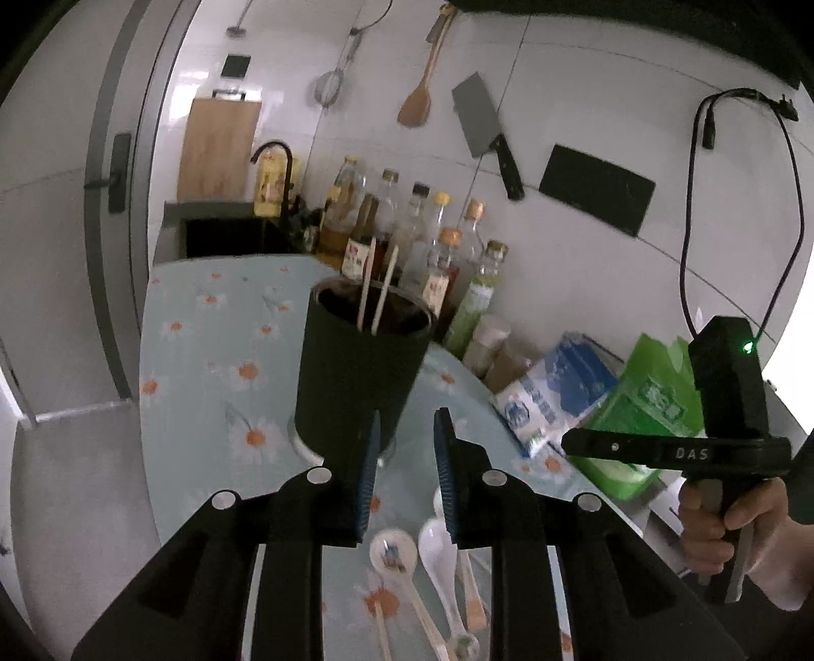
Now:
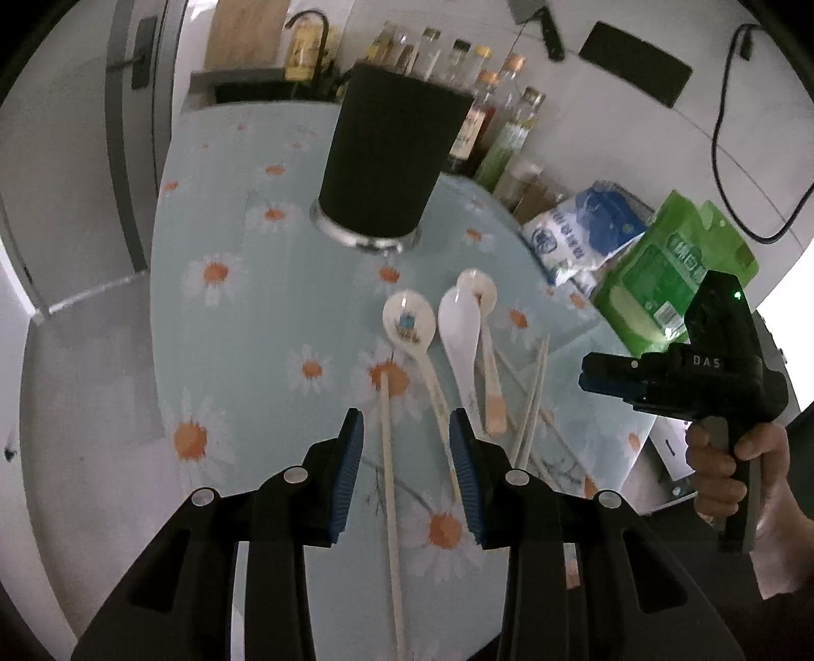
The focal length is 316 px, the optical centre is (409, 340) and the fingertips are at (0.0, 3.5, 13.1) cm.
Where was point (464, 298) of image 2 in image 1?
[440, 532]
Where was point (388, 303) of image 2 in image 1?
[373, 544]
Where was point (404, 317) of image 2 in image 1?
[389, 550]
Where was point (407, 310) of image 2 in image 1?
[391, 545]
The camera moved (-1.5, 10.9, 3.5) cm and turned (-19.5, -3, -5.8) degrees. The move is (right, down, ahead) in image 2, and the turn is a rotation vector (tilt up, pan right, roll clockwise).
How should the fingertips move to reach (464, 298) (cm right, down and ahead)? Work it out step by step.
In image 1: (440, 532)
Lens distortion: too large to triangulate
Estimated depth ≈ 24.1 cm
Right of the camera = (x − centre x) × depth ÷ focal length = (464 − 409) × 24.1 ÷ 316 = 4.2 cm
Down from the camera = (y − centre y) × depth ÷ focal length = (298 − 340) × 24.1 ÷ 316 = -3.2 cm
From the fingertips = (right, down, depth) − fingertips = (4.2, -3.2, 24.1) − (0.0, 3.5, 13.1) = (4.2, -6.7, 11.0) cm
Is that point where the fingertips would close? no
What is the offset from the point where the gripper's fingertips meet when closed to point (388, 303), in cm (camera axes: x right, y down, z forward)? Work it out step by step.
In image 1: (373, 544)
Lens distortion: too large to triangulate
Estimated depth ≈ 22.8 cm
Right of the camera = (x − centre x) × depth ÷ focal length = (388 − 409) × 22.8 ÷ 316 = -1.5 cm
Down from the camera = (y − centre y) × depth ÷ focal length = (303 − 340) × 22.8 ÷ 316 = -2.7 cm
From the fingertips = (right, down, depth) − fingertips = (-1.5, -2.7, 22.8) − (0.0, 3.5, 13.1) = (-1.5, -6.2, 9.7) cm
Is that point where the fingertips would close? no
